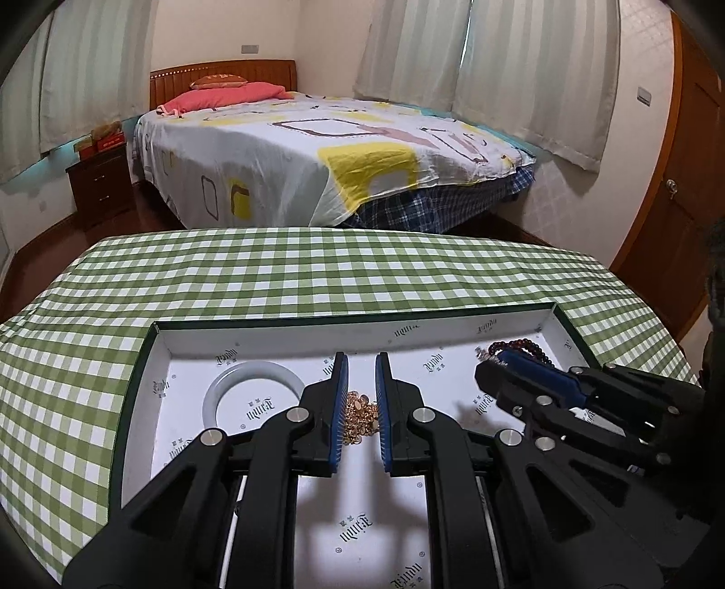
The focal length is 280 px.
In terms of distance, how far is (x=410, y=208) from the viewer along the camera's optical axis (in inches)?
20.00

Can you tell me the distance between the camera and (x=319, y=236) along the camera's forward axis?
0.342 metres

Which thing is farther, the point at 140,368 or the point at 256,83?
the point at 256,83

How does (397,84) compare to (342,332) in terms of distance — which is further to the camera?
(397,84)

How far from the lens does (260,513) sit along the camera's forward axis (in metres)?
0.040

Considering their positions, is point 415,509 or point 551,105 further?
point 551,105

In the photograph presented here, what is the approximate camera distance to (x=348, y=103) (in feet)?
4.458

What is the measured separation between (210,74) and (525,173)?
2279 mm

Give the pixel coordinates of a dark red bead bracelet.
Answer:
[521, 349]

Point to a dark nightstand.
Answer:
[98,181]

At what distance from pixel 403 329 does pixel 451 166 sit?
54.0cm

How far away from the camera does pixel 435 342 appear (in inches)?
8.05

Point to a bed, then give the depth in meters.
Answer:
[340,154], 0.360 meters

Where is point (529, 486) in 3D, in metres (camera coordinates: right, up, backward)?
(0.041, -0.047, -0.047)

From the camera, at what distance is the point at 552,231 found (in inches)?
52.85

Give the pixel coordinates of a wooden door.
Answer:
(680, 181)

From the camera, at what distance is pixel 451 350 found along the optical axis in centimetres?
20.4

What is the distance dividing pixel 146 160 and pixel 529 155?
2177 mm

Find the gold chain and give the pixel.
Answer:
(360, 419)

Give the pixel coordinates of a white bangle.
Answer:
(252, 392)

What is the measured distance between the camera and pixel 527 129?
1.080 m

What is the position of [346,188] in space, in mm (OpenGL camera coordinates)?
(-22, 142, -365)

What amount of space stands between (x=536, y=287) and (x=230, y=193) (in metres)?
0.573
